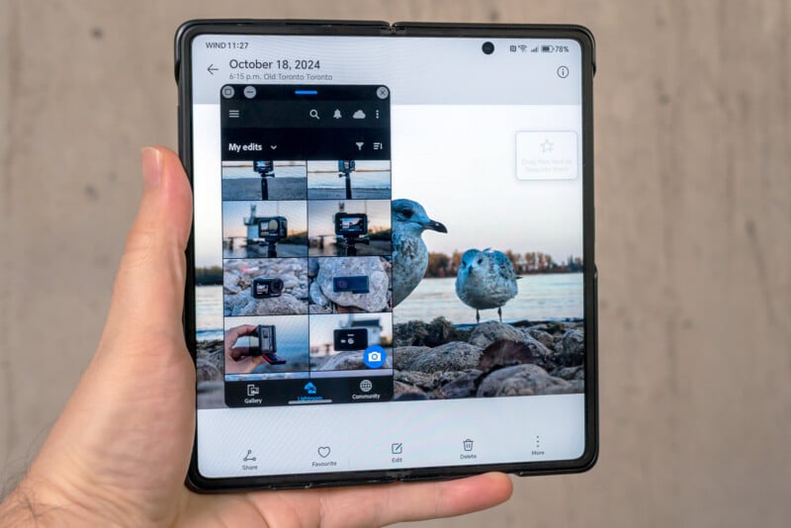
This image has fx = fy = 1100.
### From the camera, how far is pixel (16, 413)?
approx. 0.444 m

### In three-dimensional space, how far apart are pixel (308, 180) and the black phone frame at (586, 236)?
approx. 0.100 m

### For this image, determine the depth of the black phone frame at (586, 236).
approx. 0.388 m

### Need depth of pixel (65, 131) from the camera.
approx. 0.442 m

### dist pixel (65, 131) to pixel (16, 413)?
approx. 0.116 m

